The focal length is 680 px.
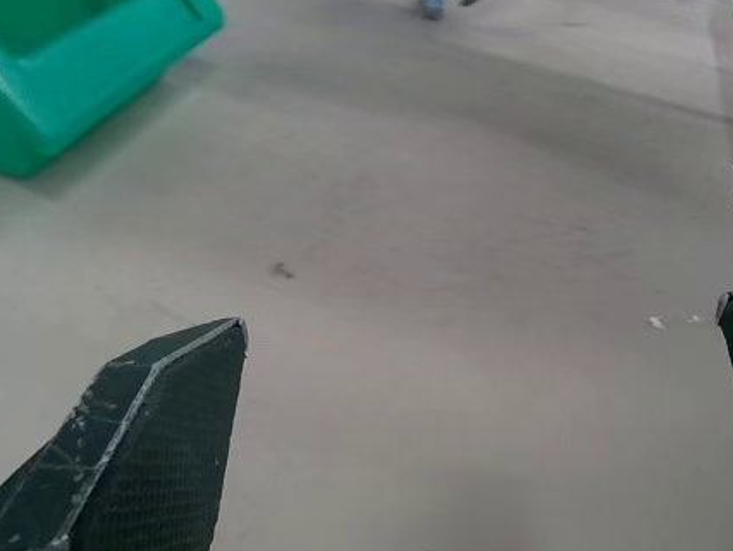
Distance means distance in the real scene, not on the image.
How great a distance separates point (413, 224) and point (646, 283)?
0.08m

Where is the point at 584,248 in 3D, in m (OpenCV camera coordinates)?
(0.075, -0.009, 0.228)

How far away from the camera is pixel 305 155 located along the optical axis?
26.3cm

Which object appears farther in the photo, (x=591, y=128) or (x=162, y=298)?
(x=591, y=128)

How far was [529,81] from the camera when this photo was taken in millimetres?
329

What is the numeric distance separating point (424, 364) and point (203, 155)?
12.8 centimetres

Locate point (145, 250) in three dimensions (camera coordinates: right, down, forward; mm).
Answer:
(-68, -8, 217)

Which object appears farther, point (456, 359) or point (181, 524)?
point (456, 359)

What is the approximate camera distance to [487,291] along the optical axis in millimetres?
208

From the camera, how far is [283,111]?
289 mm

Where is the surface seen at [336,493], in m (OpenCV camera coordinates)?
(-0.007, 0.048, 0.150)

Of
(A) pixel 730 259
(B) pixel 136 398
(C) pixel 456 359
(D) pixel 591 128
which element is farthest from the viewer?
(D) pixel 591 128

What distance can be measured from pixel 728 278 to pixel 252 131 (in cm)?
18.5

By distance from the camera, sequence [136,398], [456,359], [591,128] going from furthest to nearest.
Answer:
[591,128] → [456,359] → [136,398]

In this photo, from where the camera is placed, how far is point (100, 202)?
23.5 centimetres

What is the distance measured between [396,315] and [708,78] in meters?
0.26

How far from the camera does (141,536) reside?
0.218 feet

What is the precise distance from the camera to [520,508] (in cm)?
14.7

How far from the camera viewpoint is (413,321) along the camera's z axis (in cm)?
19.6

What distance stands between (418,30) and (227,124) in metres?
0.14

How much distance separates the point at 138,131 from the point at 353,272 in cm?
11.7

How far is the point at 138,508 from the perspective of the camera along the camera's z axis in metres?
0.07
